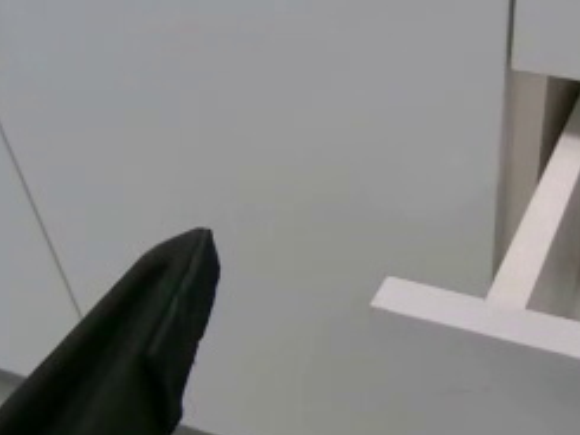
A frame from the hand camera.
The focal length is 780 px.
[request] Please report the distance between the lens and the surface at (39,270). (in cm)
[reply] 70.8 centimetres.
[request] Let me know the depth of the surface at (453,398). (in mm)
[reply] 285 millimetres.
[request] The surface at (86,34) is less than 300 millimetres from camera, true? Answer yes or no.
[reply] No.
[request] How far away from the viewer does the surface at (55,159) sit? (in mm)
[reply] 621 millimetres.
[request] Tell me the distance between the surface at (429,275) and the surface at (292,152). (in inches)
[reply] 4.7 inches.
